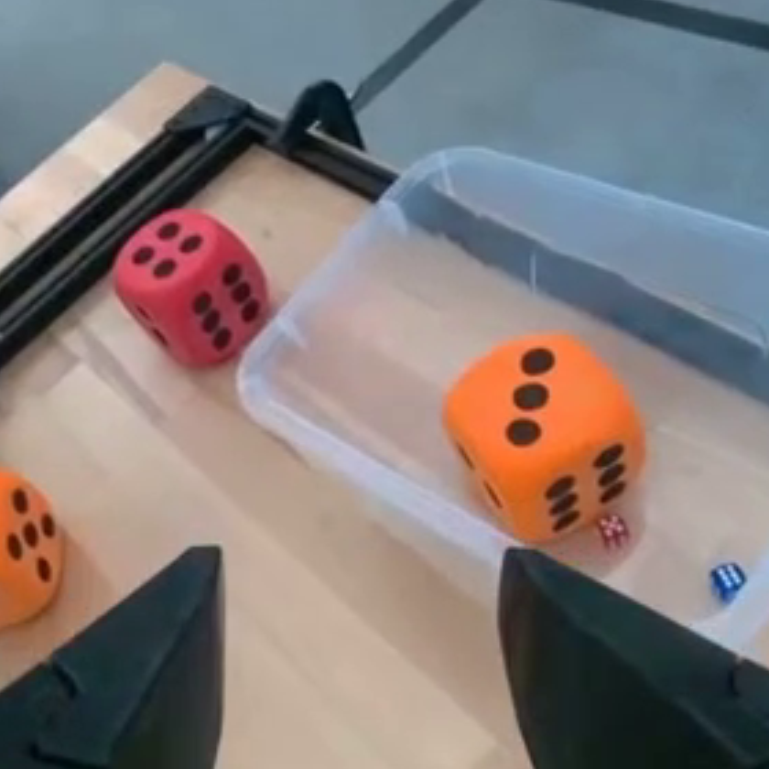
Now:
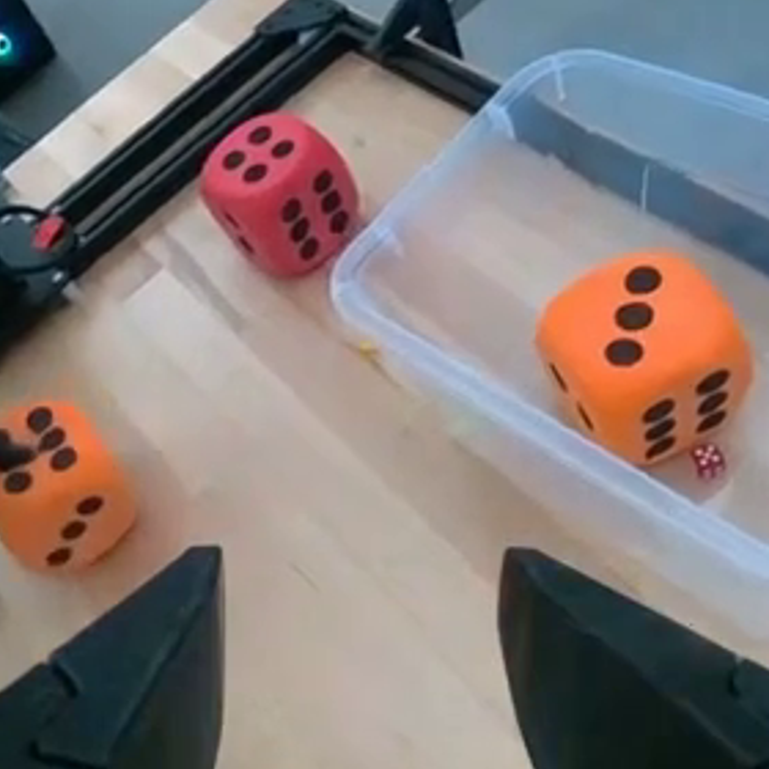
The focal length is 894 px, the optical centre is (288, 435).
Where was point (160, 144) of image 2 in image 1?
[72, 240]
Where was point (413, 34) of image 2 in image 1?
[314, 127]
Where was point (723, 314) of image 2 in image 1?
[615, 391]
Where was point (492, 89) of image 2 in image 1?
[391, 179]
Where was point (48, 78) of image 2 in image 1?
out of view
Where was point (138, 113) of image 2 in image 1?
[52, 210]
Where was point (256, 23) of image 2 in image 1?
[165, 120]
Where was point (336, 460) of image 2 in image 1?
[256, 547]
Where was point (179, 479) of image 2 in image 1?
[101, 574]
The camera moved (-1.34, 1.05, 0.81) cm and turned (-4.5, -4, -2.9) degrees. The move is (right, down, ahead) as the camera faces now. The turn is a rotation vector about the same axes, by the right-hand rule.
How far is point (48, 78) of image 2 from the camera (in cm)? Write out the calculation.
Same point in image 1: out of view, so can't triangulate
Depth ≈ 252.4 cm
